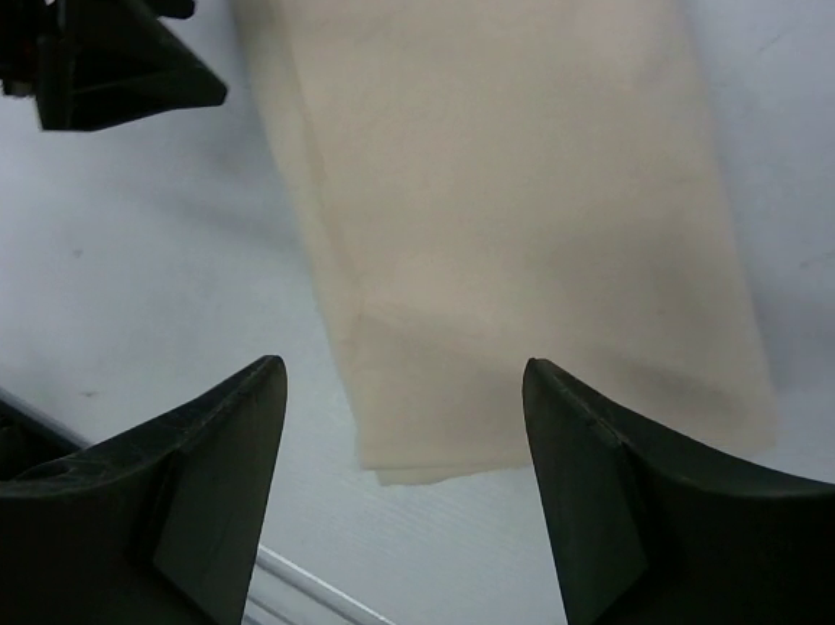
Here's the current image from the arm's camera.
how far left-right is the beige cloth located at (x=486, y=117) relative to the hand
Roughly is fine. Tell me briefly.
Probably 45 millimetres right.

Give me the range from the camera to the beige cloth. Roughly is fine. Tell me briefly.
Around 296 millimetres.

